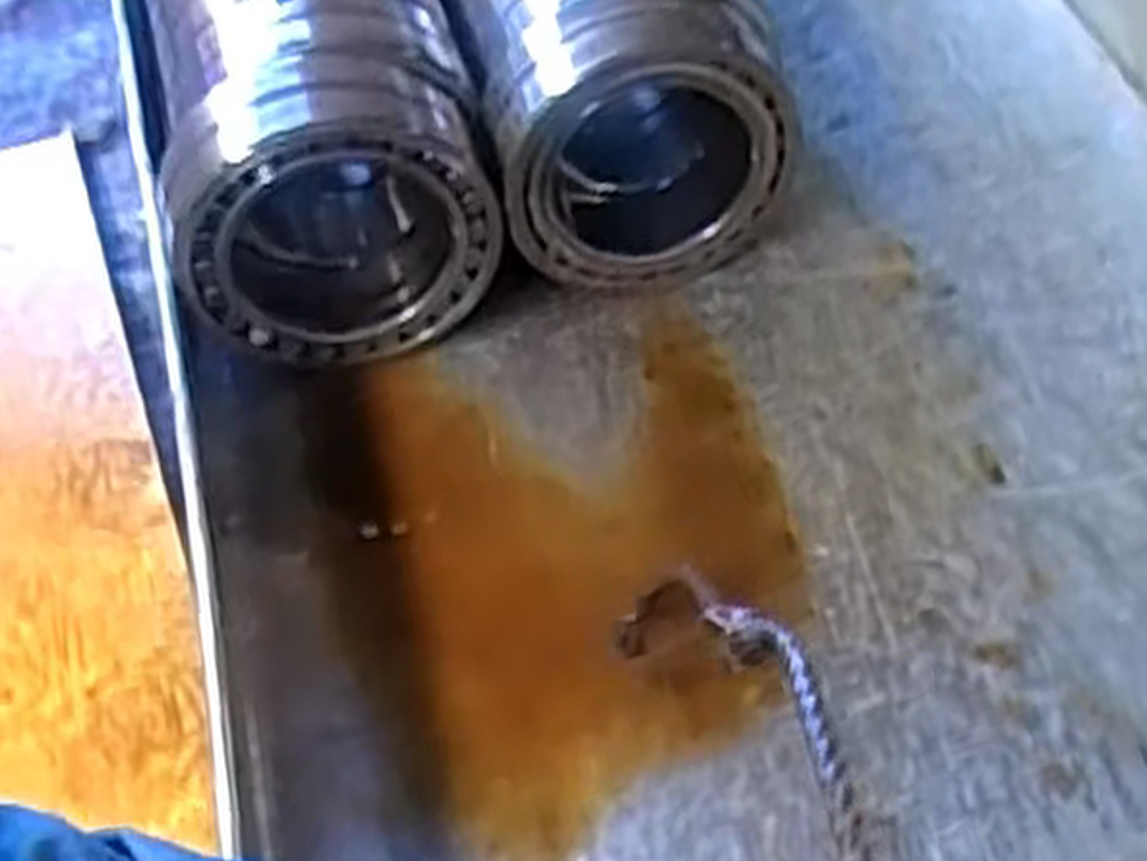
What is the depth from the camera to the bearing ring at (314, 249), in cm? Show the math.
Edges: (170, 249), (503, 249)
True size across the view ≈ 19.7 cm
Size in pixels = 503 - 170 = 333 px
Focal length ≈ 1490 px
Depth = focal length · true size / size in pixels = 1490 · 19.7 / 333 = 88.1 cm
